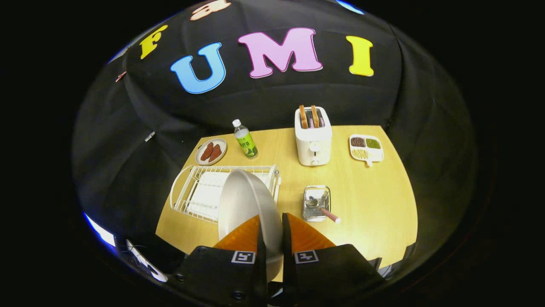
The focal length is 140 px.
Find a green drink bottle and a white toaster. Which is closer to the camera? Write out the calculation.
Green drink bottle: pixel (245, 139), depth ≈ 51.8 cm
White toaster: pixel (313, 137), depth ≈ 40.5 cm
Depths: 40.5 < 51.8
Answer: white toaster
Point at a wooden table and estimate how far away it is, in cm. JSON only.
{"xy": [375, 200], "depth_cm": 35.1}
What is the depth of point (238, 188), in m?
0.226
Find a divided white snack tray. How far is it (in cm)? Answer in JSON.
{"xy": [366, 148], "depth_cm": 48.4}
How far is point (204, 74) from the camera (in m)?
0.506
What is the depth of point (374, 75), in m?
0.462
